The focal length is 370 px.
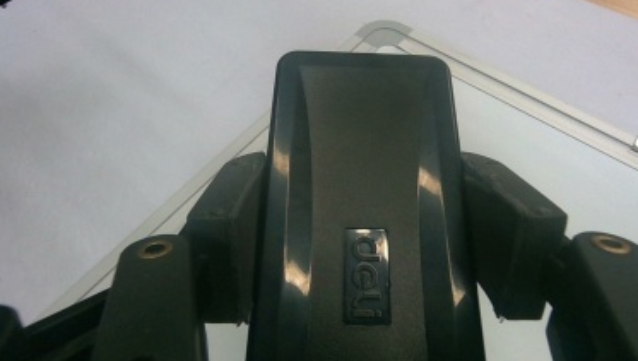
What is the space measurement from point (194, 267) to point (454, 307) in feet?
0.169

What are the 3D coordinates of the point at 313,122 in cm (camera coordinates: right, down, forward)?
(-0.1, -1.4, 9.1)

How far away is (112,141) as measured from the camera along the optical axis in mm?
201

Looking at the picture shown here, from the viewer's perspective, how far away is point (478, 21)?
9.40 inches

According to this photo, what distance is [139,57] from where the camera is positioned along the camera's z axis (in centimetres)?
23.4

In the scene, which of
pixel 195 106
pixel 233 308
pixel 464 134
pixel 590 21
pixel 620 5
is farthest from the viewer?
pixel 620 5

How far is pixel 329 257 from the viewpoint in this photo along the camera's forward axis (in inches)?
3.06

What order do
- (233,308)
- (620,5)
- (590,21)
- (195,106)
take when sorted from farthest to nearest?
(620,5) → (590,21) → (195,106) → (233,308)

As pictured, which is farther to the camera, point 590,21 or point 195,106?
point 590,21

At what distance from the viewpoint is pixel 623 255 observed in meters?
0.062

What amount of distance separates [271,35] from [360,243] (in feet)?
0.645

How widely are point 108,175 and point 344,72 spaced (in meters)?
0.149

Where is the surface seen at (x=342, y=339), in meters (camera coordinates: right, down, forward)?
(0.005, 0.031, 0.071)

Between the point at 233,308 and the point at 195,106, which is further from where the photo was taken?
the point at 195,106

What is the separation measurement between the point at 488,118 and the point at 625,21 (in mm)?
142

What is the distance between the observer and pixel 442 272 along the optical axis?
7.6 cm

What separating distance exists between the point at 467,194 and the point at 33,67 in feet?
0.869

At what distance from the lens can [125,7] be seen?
259 mm

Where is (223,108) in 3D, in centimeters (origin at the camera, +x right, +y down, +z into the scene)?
(-5.3, -4.0, 20.9)

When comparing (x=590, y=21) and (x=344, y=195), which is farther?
(x=590, y=21)

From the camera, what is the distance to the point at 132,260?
6.5 cm

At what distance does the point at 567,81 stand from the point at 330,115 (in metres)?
0.188

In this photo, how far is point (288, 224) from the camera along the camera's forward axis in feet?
0.267
